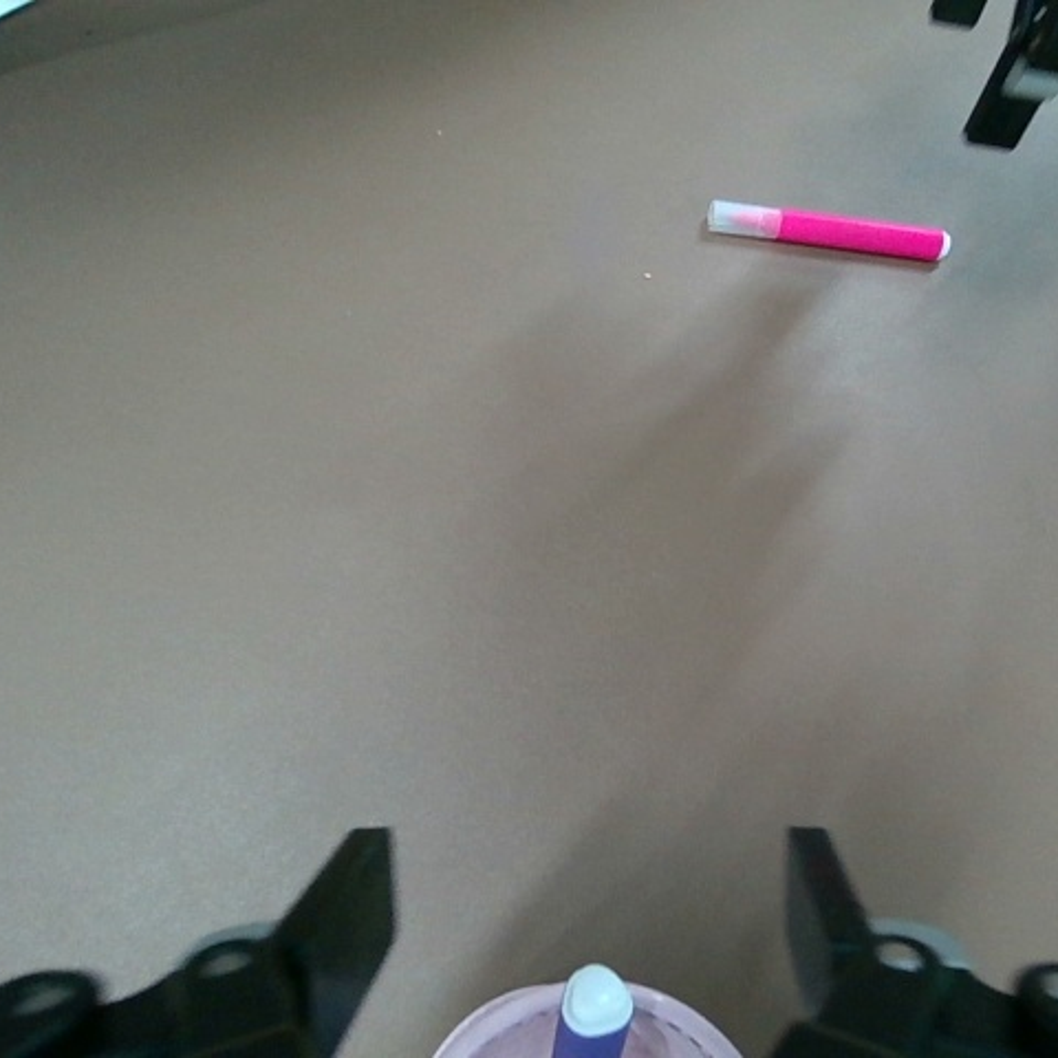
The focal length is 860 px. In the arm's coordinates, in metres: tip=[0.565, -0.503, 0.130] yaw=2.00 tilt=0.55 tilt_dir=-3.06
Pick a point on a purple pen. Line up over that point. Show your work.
Purple pen: at (598, 1003)
Spot straight below the gripper: (532, 889)
Offset right in the picture ≈ 0.008 m
Offset up in the picture ≈ -0.028 m
Picture right, in the arm's axes = (cos(yaw), sin(yaw)) = (cos(2.00), sin(2.00)) = (-0.416, 0.909)
Picture up, in the arm's axes = (-sin(yaw), cos(yaw)) = (-0.909, -0.416)
Move = offset right × picture right + offset up × picture up = 0.008 × (-0.416, 0.909) + (-0.028) × (-0.909, -0.416) = (0.022, 0.019) m
New position = tip + move = (0.565, -0.503) + (0.022, 0.019) = (0.587, -0.484) m
Length of the move = √(0.022² + 0.019²) = 0.029 m
Lined up already (within 0.02 m)? 0.029 ≥ 0.02, so no
